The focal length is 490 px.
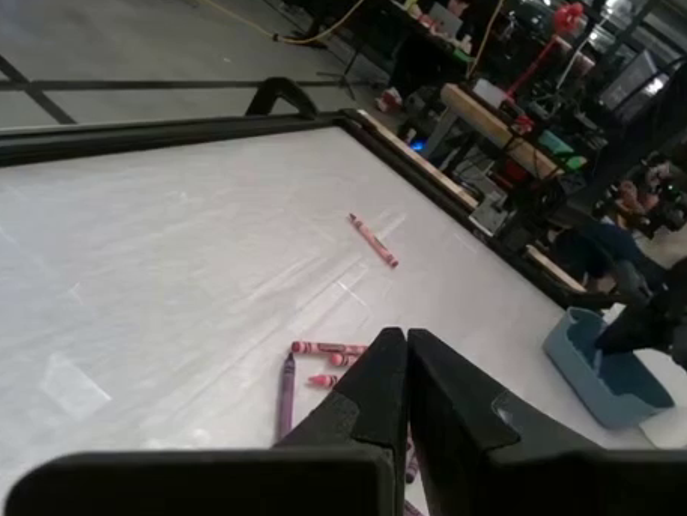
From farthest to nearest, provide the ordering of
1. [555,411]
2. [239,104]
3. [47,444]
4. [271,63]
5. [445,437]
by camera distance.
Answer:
[271,63] → [239,104] → [555,411] → [47,444] → [445,437]

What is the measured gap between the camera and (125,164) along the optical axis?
1.486ft

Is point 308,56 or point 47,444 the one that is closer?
point 47,444

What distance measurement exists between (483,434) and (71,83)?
2.18 meters

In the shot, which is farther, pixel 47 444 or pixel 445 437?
pixel 47 444

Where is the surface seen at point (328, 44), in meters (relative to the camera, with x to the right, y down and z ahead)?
(-0.109, -1.608, 3.693)

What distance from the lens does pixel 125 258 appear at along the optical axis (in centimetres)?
36.4

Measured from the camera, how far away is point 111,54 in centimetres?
221.9

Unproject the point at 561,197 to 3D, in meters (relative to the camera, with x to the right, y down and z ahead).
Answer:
(0.328, -0.090, 0.720)

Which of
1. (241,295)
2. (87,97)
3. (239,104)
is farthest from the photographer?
(239,104)

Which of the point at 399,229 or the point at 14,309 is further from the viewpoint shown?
the point at 399,229

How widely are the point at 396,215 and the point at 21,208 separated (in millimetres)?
480

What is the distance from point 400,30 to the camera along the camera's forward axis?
3.34 metres

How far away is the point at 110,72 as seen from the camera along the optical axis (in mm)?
2088

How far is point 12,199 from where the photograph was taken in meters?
0.35

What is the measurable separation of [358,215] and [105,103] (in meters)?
1.65

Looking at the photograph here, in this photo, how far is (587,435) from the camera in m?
0.54

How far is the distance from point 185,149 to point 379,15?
130.20 inches

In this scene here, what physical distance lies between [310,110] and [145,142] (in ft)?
1.10

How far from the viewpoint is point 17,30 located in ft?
6.38

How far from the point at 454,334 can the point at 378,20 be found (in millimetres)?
3371

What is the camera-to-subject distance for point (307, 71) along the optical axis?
3.64 meters

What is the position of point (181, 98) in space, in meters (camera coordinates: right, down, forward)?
(-0.750, -0.738, 2.288)
